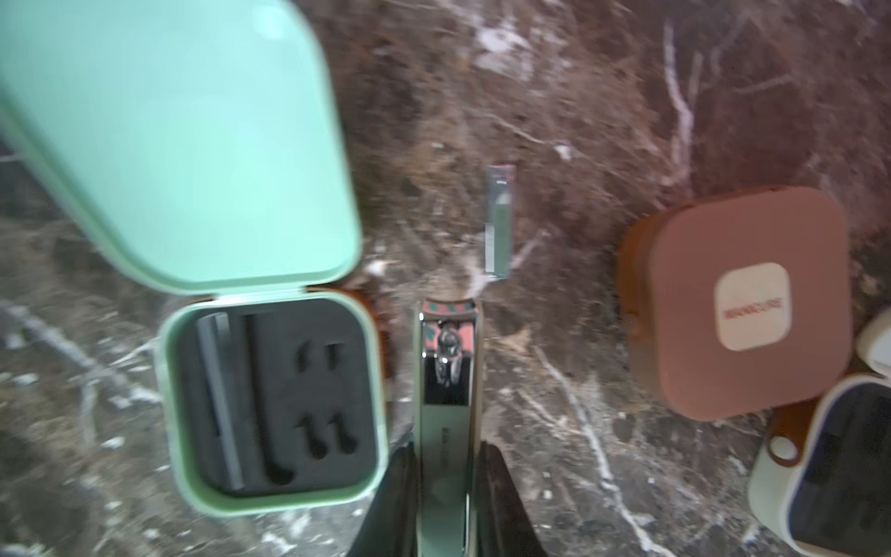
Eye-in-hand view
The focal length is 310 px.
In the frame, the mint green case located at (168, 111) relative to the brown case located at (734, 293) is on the left.
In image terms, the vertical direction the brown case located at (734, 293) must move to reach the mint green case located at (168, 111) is up.
